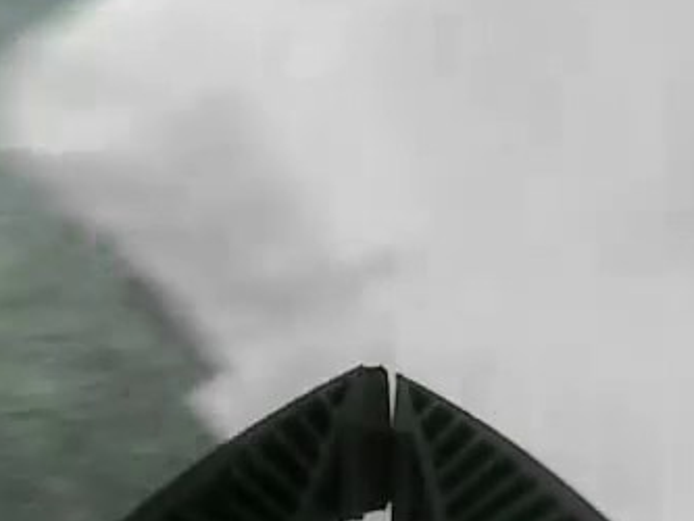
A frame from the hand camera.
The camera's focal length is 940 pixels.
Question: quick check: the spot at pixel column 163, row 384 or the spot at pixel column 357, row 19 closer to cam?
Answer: the spot at pixel column 357, row 19

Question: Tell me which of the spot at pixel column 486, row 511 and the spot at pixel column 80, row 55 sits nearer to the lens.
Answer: the spot at pixel column 486, row 511

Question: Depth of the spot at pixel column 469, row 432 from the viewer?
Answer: about 4.5 inches

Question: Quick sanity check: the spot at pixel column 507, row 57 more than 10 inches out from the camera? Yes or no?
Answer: no

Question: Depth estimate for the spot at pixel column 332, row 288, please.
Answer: about 6.2 inches

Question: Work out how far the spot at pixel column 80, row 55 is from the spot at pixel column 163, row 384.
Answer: about 2.3 inches

